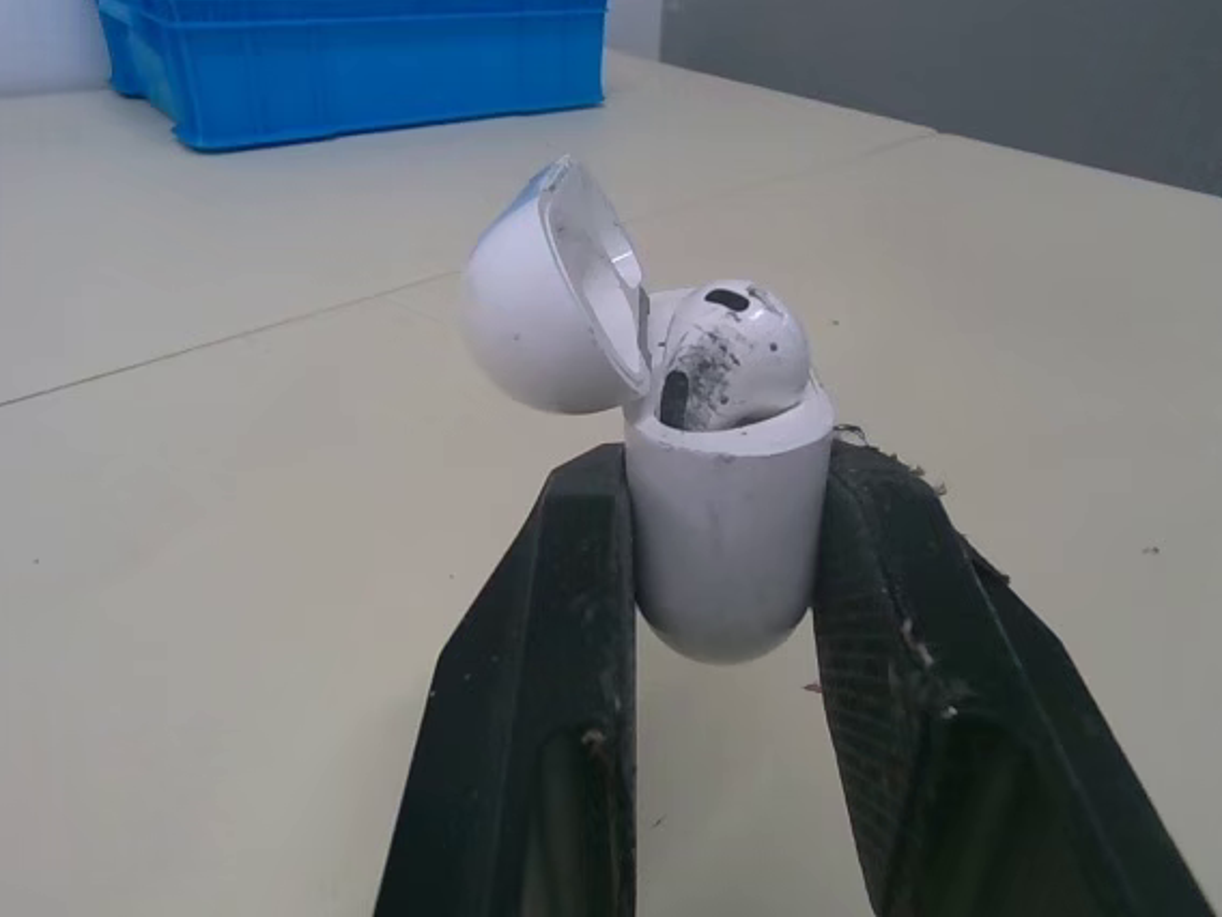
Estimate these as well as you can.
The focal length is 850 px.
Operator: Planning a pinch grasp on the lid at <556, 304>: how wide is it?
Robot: 1.7 centimetres
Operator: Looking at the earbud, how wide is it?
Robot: 1.3 centimetres
